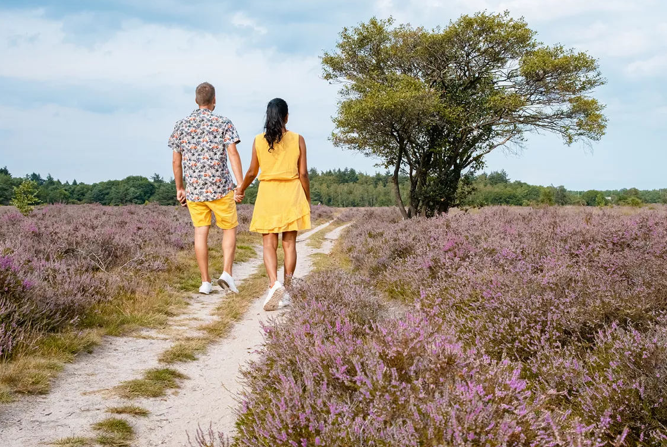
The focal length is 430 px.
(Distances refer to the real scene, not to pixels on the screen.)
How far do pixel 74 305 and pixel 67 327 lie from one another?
0.97 ft

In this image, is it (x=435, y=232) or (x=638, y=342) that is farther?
(x=435, y=232)

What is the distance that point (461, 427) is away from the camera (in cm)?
168

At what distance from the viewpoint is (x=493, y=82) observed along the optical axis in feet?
57.8

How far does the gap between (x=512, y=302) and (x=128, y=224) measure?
10.1 metres

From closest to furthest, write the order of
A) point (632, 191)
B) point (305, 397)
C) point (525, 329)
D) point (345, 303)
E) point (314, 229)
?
point (305, 397) < point (525, 329) < point (345, 303) < point (314, 229) < point (632, 191)

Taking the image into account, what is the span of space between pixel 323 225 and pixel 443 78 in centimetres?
1376

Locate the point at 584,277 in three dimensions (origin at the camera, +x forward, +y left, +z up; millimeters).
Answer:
(3609, -2146, -460)

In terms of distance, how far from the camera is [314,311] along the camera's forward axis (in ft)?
12.2

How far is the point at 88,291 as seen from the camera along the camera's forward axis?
16.2 feet

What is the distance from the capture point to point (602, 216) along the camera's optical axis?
841 cm

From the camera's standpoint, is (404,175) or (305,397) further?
(404,175)

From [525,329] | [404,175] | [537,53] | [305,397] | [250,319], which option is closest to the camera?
[305,397]

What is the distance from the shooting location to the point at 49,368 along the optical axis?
340 cm

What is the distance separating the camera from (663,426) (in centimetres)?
194

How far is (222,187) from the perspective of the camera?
620 centimetres

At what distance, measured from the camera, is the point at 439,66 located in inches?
702

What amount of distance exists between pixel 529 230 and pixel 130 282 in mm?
5916

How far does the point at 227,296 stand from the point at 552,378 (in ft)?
16.0

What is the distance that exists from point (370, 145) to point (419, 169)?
7.44ft

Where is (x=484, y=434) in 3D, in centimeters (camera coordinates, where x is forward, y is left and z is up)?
(171, -61, -86)

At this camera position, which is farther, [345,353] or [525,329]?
[525,329]

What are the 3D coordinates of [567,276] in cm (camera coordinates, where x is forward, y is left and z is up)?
(364, -201, -45)
